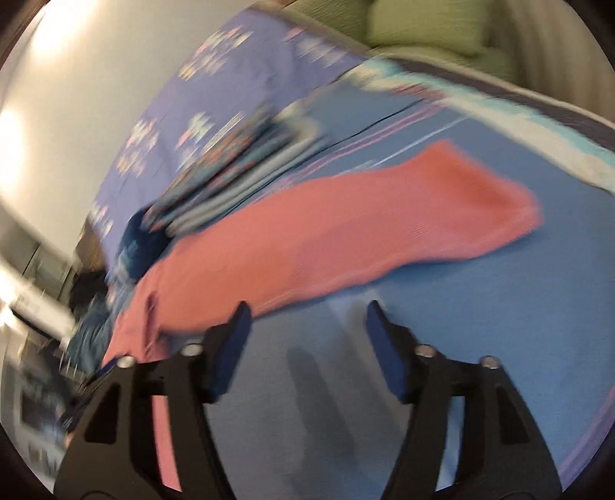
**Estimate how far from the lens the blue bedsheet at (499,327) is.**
The photo places the blue bedsheet at (499,327) at a depth of 8.2 cm.

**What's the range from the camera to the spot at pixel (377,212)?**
Judging by eye, the spot at pixel (377,212) is 15.7 cm from the camera.

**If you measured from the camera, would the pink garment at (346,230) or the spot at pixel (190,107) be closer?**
Looking at the pink garment at (346,230) and the spot at pixel (190,107), the camera sits closer to the pink garment at (346,230).

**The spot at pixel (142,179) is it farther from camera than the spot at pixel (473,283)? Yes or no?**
Yes

